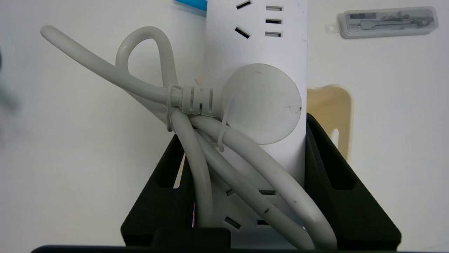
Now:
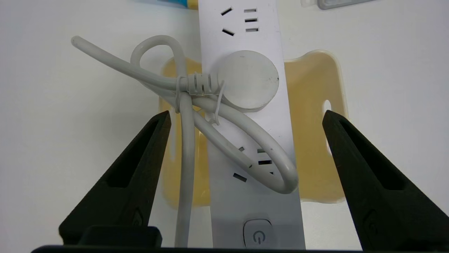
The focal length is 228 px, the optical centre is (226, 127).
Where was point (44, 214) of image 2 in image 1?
[70, 185]
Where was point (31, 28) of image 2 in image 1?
[84, 21]
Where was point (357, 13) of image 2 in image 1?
[375, 46]
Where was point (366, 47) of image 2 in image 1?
[380, 77]
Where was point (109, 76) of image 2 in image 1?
[145, 71]
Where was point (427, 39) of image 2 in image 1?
[437, 77]
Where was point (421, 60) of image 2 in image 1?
[430, 96]
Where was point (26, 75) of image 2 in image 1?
[73, 60]
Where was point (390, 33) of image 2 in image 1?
[404, 67]
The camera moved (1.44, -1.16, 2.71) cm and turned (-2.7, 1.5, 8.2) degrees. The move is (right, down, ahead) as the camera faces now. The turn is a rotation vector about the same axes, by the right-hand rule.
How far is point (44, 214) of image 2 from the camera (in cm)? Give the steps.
Match in image 1: (70, 185)
Lens distortion: small
Without the rotation = (70, 185) rotated by (2.7, -1.5, -8.2) degrees = (72, 197)
Disparity in x = 72 - 44 = 28 px
Pixels from centre = 72 - 226 = -154 px
Depth = (focal length * move right - pixels from centre * move ahead) / disparity = (228 * 1.44 - (-154) * 2.71) / 28 = (328.32 - (-417.34)) / 28 = 745.66 / 28 = 26.6 cm
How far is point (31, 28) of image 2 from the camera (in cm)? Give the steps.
Match in image 1: (84, 21)
Lens distortion: small
Without the rotation = (84, 21) rotated by (2.7, -1.5, -8.2) degrees = (57, 28)
Disparity in x = 57 - 31 = 26 px
Pixels from centre = 57 - 226 = -169 px
Depth = (focal length * move right - pixels from centre * move ahead) / disparity = (228 * 1.44 - (-169) * 2.71) / 26 = (328.32 - (-457.99)) / 26 = 786.31 / 26 = 30.2 cm
